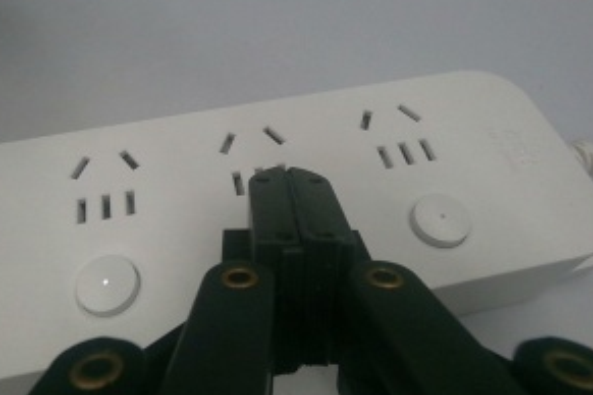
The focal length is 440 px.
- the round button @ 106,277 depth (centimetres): 11
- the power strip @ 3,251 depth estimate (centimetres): 11
